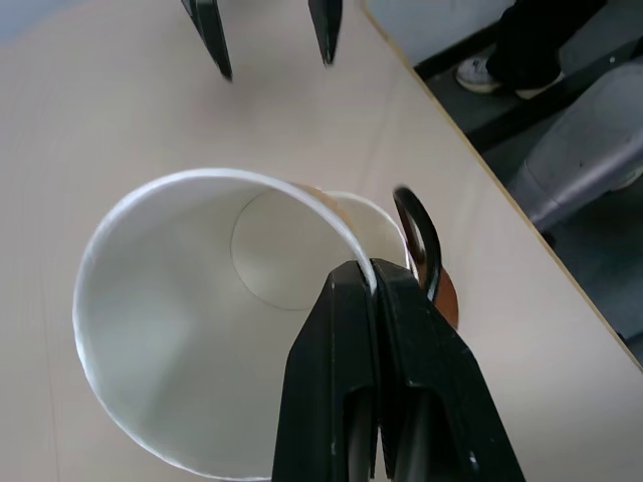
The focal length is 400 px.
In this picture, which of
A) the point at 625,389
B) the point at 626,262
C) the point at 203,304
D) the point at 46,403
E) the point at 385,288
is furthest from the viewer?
the point at 626,262

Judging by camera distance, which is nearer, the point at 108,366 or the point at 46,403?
the point at 108,366

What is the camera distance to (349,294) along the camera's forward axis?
74mm

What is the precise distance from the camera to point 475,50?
1022 millimetres

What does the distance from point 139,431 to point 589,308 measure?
25.5cm

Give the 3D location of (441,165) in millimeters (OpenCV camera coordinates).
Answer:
(90, -59, 296)

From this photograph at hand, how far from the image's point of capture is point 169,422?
0.093m

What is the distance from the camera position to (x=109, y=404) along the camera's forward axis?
0.087 metres

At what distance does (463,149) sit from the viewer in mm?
296

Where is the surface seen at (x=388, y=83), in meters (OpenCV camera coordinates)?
(0.056, -0.135, 0.333)

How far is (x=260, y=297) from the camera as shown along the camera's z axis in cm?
16.6

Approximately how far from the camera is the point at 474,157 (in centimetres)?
29.1

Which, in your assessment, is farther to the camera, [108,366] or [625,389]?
[625,389]

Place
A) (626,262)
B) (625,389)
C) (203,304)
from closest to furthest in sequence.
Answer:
(203,304) < (625,389) < (626,262)

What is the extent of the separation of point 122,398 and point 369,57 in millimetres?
337

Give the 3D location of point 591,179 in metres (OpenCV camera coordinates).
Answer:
(0.282, -0.068, 0.409)

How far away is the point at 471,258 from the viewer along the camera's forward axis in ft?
0.882

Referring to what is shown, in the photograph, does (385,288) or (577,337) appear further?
(577,337)

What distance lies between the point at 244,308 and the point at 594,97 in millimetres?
405

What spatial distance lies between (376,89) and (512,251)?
174 mm

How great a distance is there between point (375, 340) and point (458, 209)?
0.237 m

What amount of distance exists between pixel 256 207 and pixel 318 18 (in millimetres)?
86

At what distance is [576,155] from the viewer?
404 mm
